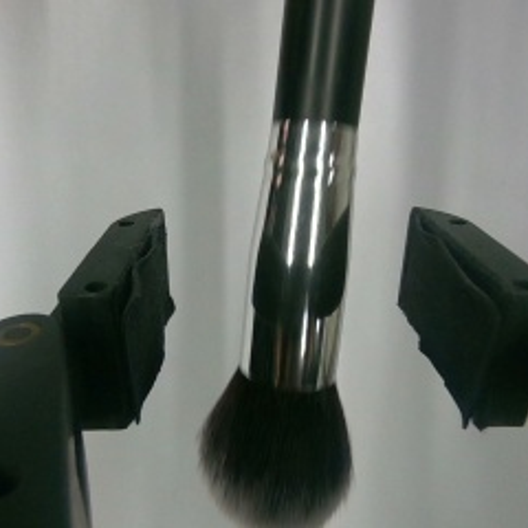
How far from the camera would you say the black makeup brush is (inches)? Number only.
4.0
